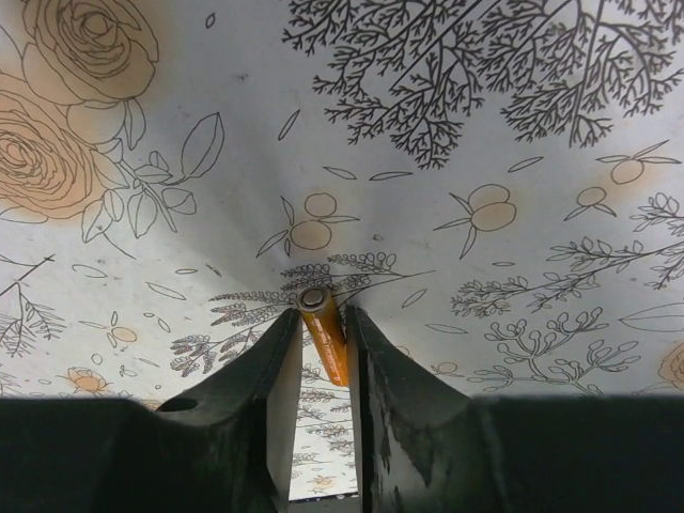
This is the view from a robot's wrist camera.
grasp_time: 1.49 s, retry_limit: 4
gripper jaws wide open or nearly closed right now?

The jaws are nearly closed, with only a narrow gap between them.

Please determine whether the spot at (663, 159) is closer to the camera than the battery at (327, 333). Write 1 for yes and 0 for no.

1

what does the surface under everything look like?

It's a white surface printed with black line-drawn flowers and leaves, with some orange tinting.

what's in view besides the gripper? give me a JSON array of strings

["orange cylinder with a metal end", "white surface with floral print"]

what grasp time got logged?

The logged grasp time is 1.49 s.

